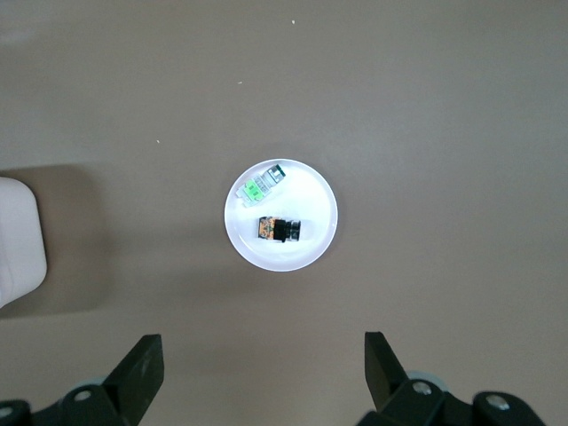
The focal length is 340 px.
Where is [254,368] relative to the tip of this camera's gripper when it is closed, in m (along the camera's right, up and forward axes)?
(-0.045, -0.213, 0.441)

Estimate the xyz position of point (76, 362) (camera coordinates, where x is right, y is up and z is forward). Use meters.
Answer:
(-0.376, -0.266, 0.611)

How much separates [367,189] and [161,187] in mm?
348

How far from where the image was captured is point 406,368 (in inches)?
23.49

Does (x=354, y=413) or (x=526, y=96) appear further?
(x=354, y=413)

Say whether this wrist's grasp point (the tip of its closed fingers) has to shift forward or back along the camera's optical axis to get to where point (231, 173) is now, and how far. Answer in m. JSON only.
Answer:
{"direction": "forward", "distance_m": 0.411}

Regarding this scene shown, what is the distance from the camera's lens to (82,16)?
0.557m

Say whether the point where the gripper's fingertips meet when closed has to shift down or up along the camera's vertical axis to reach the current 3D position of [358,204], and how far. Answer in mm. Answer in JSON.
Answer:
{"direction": "up", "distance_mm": 76}

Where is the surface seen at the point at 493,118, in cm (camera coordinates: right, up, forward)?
(33.8, 15.7, 55.6)

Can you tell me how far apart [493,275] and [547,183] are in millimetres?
176

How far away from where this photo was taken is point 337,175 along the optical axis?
0.571 m

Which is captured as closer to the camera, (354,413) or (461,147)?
(461,147)

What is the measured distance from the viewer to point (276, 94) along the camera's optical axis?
0.561 metres

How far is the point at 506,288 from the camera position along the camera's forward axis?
58.0 centimetres

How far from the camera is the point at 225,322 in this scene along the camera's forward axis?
598mm

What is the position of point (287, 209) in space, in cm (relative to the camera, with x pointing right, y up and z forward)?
(0.2, 0.9, 57.6)

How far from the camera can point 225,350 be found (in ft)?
1.977

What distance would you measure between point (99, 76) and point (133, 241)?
0.922 feet

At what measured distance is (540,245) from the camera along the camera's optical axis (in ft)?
1.878

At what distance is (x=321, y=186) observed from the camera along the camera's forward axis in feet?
1.855

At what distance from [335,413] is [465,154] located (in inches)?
19.67

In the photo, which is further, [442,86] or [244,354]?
[244,354]

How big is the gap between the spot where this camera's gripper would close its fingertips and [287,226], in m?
0.391

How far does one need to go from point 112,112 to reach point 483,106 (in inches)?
24.10

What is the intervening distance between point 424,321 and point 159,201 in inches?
19.66
